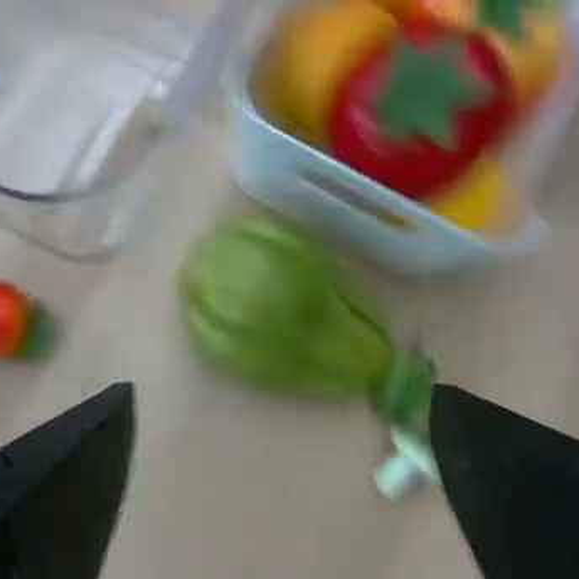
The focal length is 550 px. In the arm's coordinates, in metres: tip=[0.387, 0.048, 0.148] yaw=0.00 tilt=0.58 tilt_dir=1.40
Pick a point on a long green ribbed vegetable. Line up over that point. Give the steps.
Long green ribbed vegetable: at (278, 315)
Where the gripper would land: (208, 419)
Gap right in the image ≈ 0.023 m
Gap up in the image ≈ 0.040 m
Image right, in the arm's axes = (cos(yaw), sin(yaw)) = (cos(0.00), sin(0.00)) = (1.000, 0.000)
Image up, in the arm's axes = (-sin(yaw), cos(yaw)) = (0.000, 1.000)
Move = gap right × image right + gap up × image up = 0.023 × (1.000, 0.000) + 0.040 × (0.000, 1.000) = (0.023, 0.040) m
New position = tip + move = (0.387, 0.048) + (0.023, 0.040) = (0.410, 0.088) m
Distance to move = √(0.023² + 0.040²) = 0.046 m
Already lined up (within 0.02 m)? 0.046 ≥ 0.02, so no
